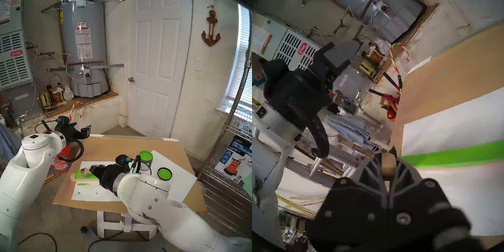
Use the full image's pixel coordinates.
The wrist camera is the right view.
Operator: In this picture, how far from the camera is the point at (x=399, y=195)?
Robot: 6.8cm
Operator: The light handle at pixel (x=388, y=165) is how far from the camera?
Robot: 10.3cm
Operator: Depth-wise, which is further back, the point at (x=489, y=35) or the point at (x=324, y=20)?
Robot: the point at (x=324, y=20)
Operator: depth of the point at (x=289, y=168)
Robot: 100.0cm
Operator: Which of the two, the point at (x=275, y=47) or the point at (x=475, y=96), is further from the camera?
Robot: the point at (x=275, y=47)
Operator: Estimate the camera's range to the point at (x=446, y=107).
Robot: 24.5cm
